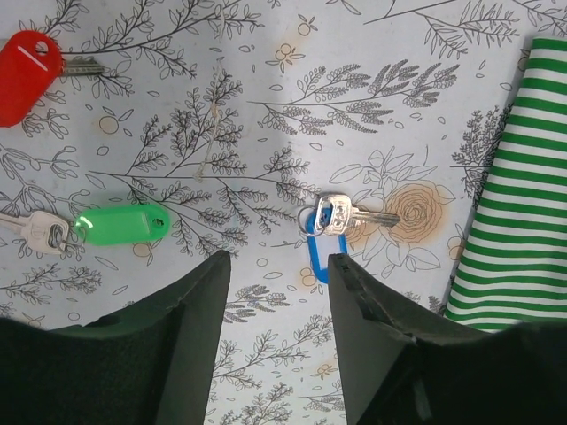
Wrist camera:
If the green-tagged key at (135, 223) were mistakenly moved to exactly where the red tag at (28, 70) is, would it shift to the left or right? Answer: left
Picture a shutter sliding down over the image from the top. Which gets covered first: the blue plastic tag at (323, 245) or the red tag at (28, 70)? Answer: the red tag
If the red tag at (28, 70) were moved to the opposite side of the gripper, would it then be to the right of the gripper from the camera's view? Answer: yes
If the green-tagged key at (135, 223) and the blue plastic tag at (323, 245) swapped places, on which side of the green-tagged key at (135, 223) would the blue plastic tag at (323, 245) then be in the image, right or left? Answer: left
